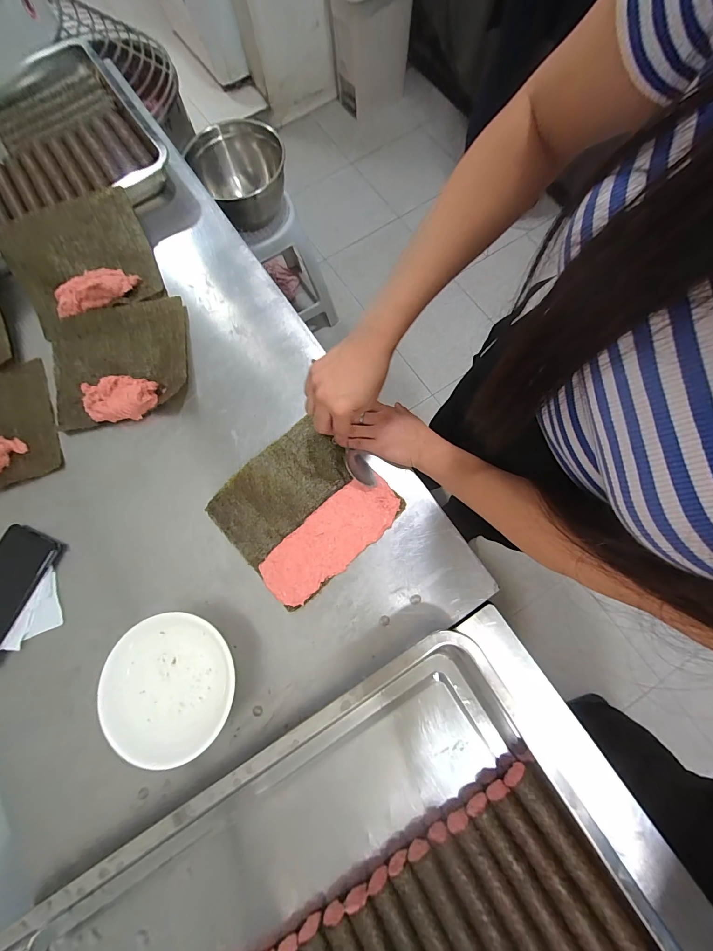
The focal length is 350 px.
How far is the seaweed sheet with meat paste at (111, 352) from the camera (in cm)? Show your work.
Edges: (53, 364), (189, 364)
True size ≈ 19.6 cm
Size in pixels = 189 − 53 = 136 px
Distance from the camera = focal length × true size ÷ size in pixels = 350 × 19.6 ÷ 136 = 50.4 cm
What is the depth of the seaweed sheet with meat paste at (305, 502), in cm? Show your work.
Edges: (243, 558), (366, 454)
True size ≈ 20.8 cm
Size in pixels = √((366 − 243)² + (558 − 454)²) = 161 px
Distance from the camera = focal length × true size ÷ size in pixels = 350 × 20.8 ÷ 161 = 45.2 cm
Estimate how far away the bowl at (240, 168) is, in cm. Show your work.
Edges: (239, 119), (240, 232)
True size ≈ 30.8 cm
Size in pixels = √((240 − 239)² + (232 − 119)²) = 113 px
Distance from the camera = focal length × true size ÷ size in pixels = 350 × 30.8 ÷ 113 = 95.4 cm
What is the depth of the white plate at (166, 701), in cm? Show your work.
Edges: (167, 612), (167, 770)
True size ≈ 17.6 cm
Size in pixels = 770 − 612 = 158 px
Distance from the camera = focal length × true size ÷ size in pixels = 350 × 17.6 ÷ 158 = 39.0 cm
